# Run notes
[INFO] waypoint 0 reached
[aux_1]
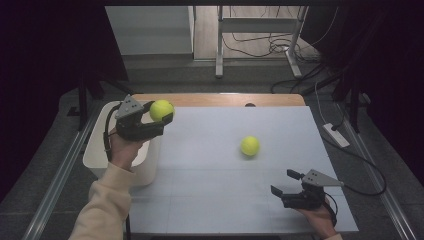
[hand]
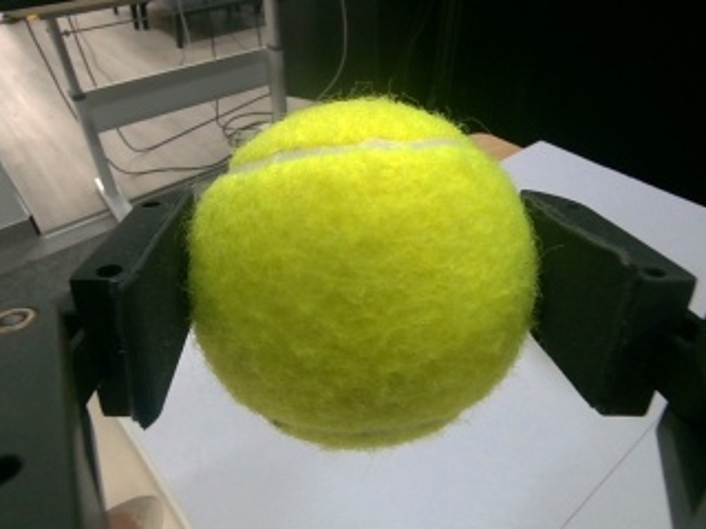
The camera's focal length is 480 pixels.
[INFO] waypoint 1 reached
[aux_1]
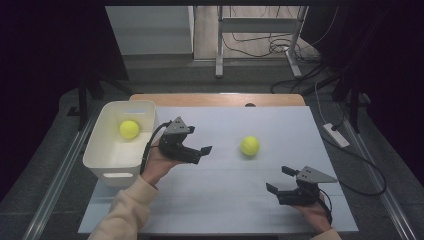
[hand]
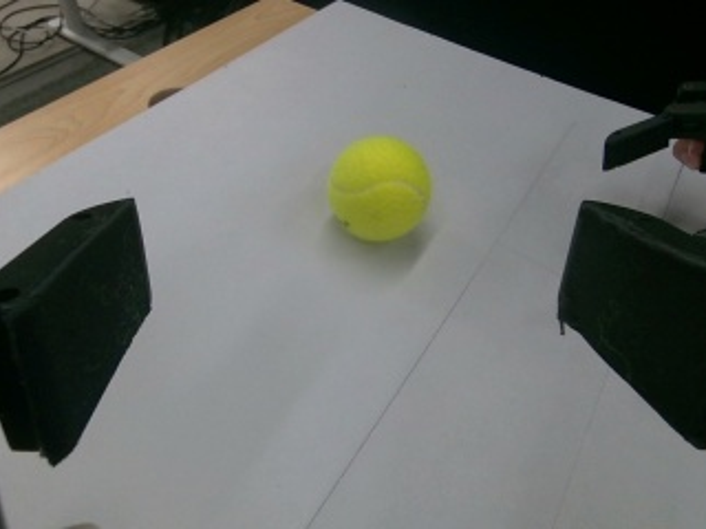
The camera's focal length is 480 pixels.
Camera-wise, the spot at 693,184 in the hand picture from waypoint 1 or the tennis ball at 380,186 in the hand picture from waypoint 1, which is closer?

the tennis ball at 380,186 in the hand picture from waypoint 1

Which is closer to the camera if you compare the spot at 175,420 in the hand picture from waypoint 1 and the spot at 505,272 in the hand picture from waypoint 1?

the spot at 175,420 in the hand picture from waypoint 1

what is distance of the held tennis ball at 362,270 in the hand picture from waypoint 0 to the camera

8 centimetres

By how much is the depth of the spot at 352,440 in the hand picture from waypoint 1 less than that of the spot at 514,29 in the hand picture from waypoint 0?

115 centimetres

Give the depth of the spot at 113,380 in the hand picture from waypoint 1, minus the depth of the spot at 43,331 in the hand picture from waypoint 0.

18 centimetres

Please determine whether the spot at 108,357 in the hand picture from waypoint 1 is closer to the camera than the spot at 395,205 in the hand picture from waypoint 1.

yes

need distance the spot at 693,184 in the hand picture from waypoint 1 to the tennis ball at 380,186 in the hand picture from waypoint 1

29 centimetres

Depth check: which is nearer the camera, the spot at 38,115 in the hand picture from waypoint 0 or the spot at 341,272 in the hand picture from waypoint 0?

the spot at 341,272 in the hand picture from waypoint 0

